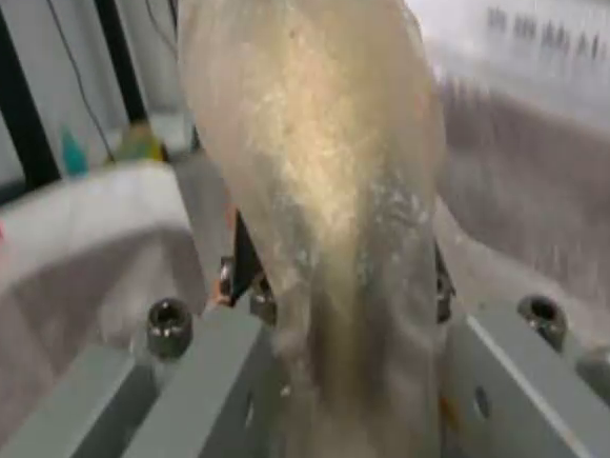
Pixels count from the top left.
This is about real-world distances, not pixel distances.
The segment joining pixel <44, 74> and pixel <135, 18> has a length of 29 in.
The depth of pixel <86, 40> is 47 in.
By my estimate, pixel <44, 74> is 40 in from the camera.
